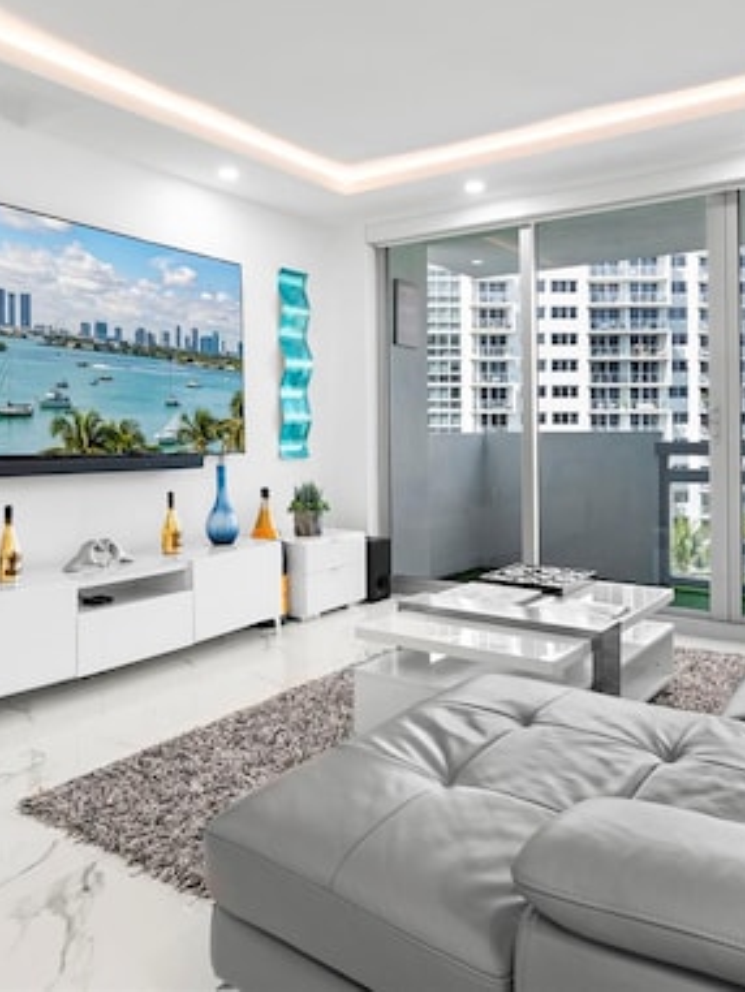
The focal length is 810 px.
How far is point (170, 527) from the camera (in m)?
4.04
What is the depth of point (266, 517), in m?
4.62
